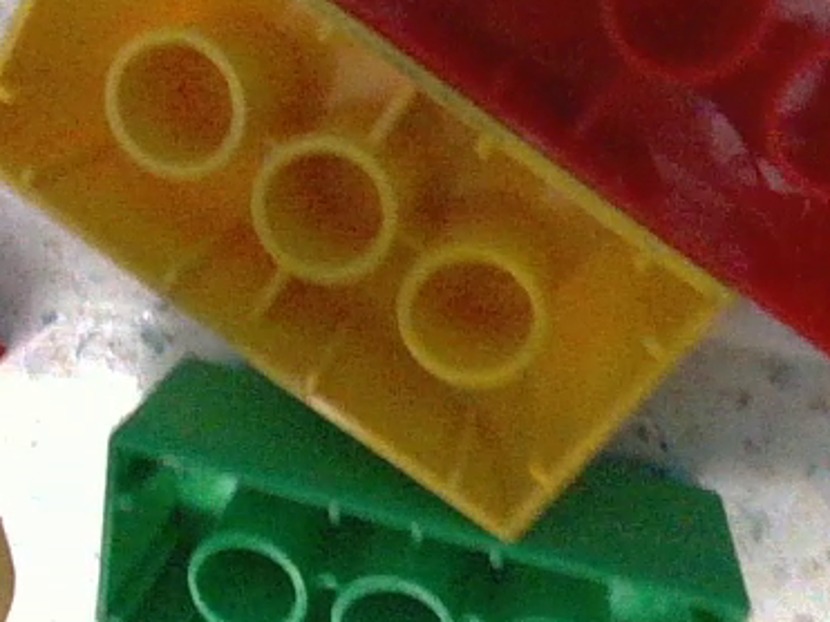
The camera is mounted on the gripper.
Query: Suppose a robot must pull the long red brick at (687, 7), not push it, so it lines up with the image centre. Which side of the long red brick at (687, 7) should the gripper hold, right or left?
Result: Left.
Query: After mirroring the image top-to-bottom, which would appear higher, the upturned yellow brick at (341, 220) or the long red brick at (687, 7)?
Result: The upturned yellow brick.
Query: Suppose someone pokes the long red brick at (687, 7) so it slides left in the picture; does it go toward the centre or away from the centre of the frame?
Result: Toward the centre.
Query: If you crop this photo a little at a time from the bottom edge, which of the long red brick at (687, 7) or the upturned yellow brick at (341, 220) gets cut off first?
Result: The upturned yellow brick.
